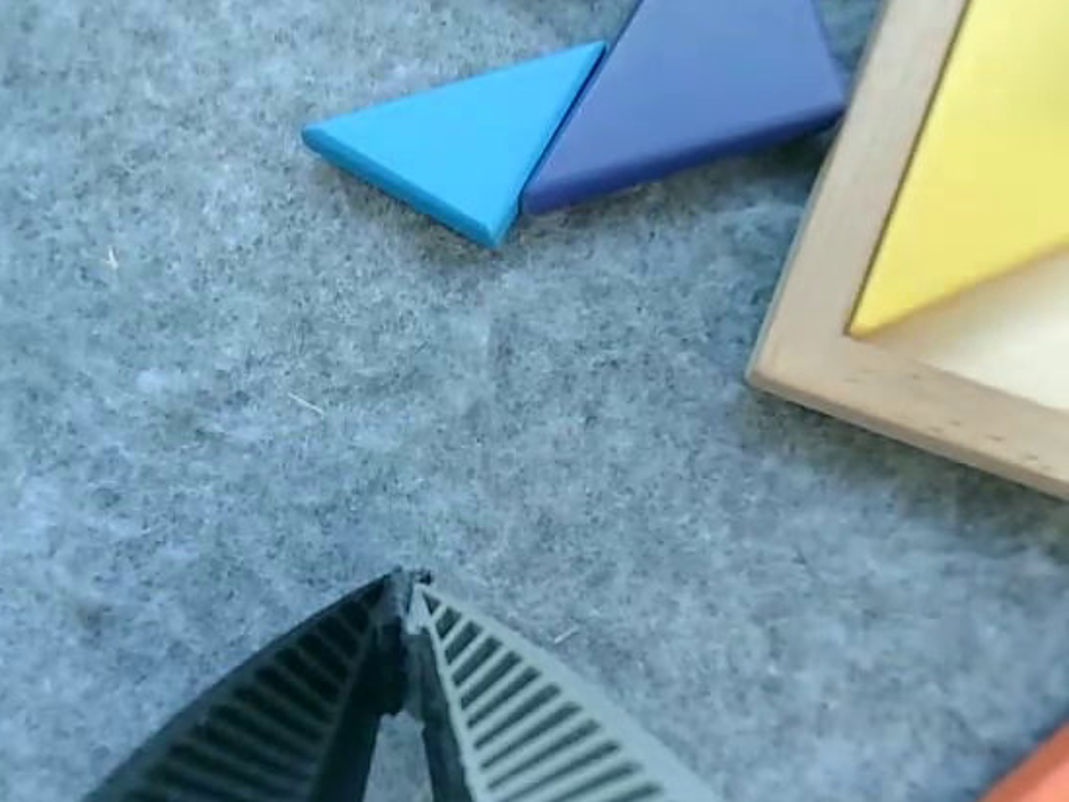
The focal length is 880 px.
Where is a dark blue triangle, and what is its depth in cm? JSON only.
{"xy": [700, 84], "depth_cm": 12.5}
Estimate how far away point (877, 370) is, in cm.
11.7
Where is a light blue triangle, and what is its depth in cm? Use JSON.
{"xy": [458, 141], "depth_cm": 12.7}
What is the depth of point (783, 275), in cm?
12.0
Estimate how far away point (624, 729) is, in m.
0.09
